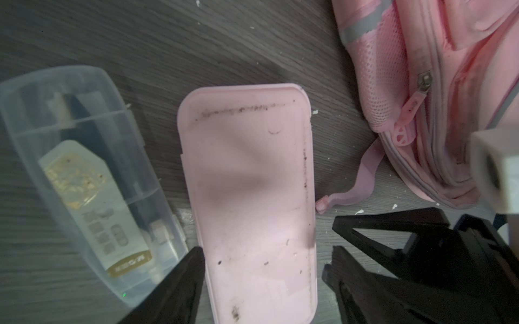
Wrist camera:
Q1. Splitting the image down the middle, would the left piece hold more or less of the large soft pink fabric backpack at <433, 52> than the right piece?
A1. Less.

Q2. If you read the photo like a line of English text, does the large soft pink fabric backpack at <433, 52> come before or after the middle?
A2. After.

